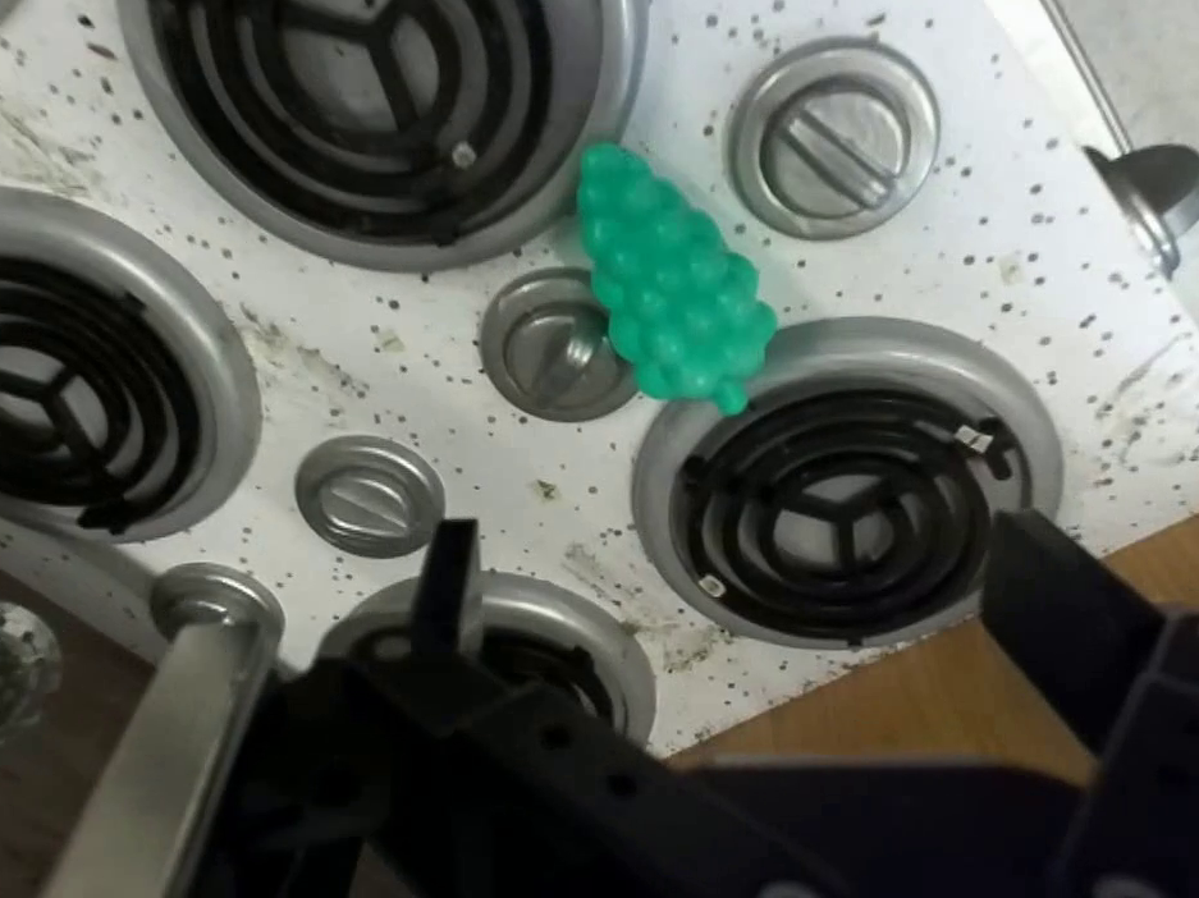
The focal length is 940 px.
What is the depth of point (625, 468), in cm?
31.4
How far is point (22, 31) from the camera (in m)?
0.25
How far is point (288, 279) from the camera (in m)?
0.28
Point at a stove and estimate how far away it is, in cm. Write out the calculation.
Location: (384, 109)
Endpoints: (164, 124), (622, 124)
Span in pixels = 622 − 164 = 458 px
Physical span ≈ 12.1 cm
Depth = focal length × physical span / span in pixels = 940 × 12.1 / 458 = 24.8 cm
